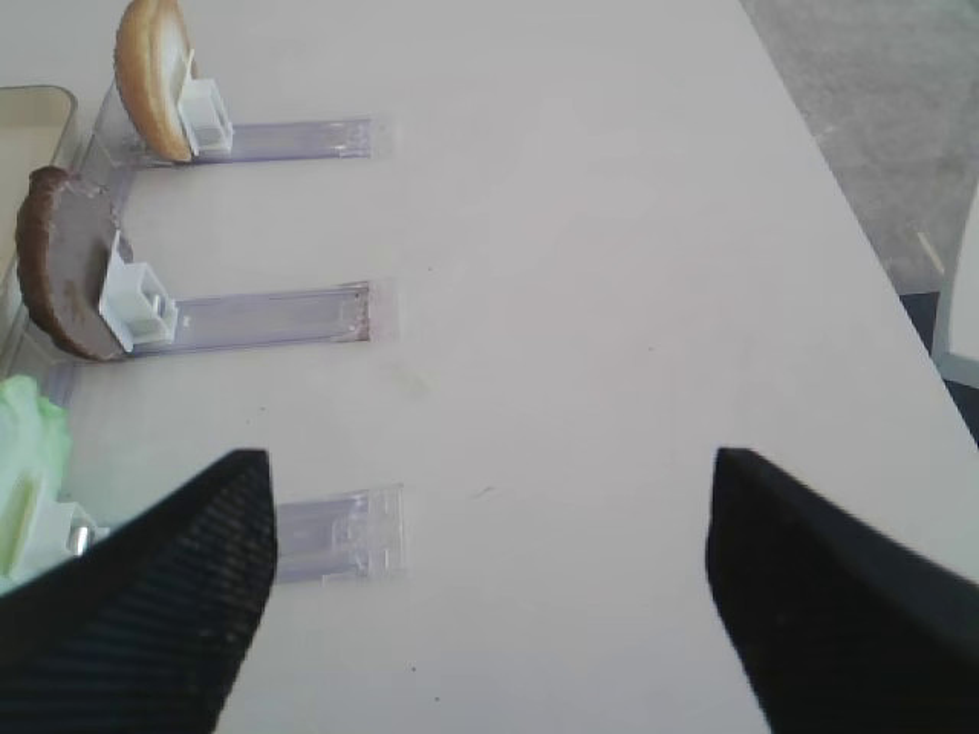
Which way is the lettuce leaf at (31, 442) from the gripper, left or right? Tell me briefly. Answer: Left.
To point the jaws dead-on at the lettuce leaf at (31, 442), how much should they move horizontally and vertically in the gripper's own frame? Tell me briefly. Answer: Shift 7.1 inches left and 3.0 inches down.
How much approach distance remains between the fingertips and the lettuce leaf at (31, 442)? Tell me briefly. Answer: 6.1 inches from the fingertips.
